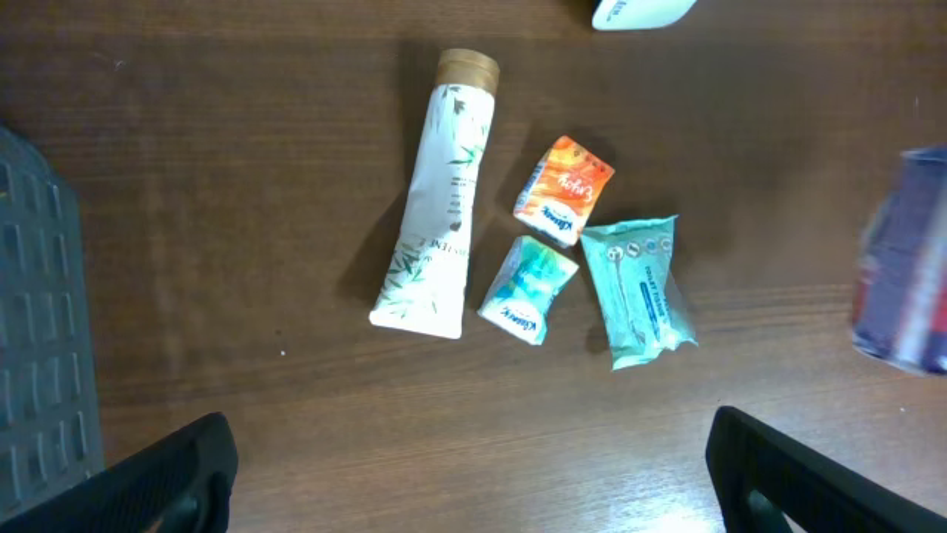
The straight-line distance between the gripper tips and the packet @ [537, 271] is 0.277 metres.
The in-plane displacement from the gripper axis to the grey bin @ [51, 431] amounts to 0.234 metres to the left and 0.125 metres down.
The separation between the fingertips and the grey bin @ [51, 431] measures 0.293 metres.
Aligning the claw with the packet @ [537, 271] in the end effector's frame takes 0.048 metres to the right and 0.091 metres down.
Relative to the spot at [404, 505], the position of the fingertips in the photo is higher.
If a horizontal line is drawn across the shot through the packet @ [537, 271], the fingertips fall below it.
